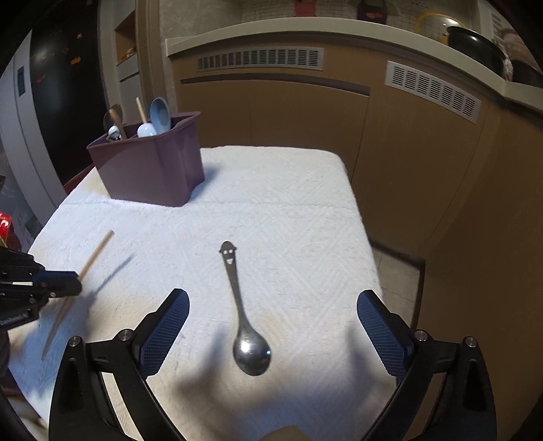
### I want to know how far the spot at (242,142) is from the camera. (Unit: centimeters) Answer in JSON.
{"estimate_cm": 86.4}

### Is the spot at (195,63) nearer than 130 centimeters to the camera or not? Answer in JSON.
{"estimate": true}

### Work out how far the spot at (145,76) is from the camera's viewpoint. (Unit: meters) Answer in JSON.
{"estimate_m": 0.705}

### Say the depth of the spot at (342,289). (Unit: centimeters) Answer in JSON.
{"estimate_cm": 18.3}

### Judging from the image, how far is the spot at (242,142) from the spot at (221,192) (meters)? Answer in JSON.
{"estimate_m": 0.675}

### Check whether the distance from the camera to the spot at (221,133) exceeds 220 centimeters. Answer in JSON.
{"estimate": false}

